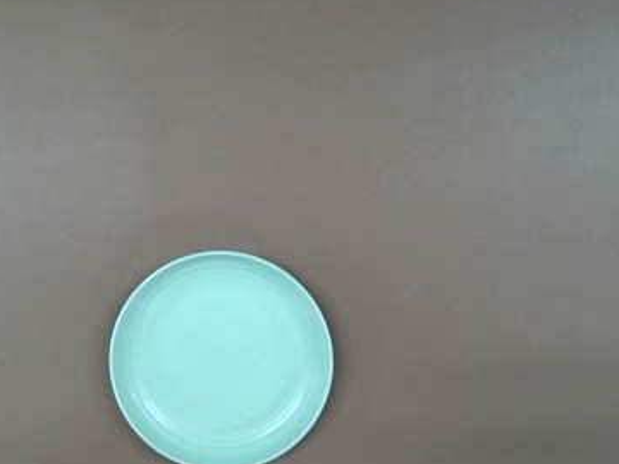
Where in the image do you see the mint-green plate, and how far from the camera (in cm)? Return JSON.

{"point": [224, 363], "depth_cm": 59.7}

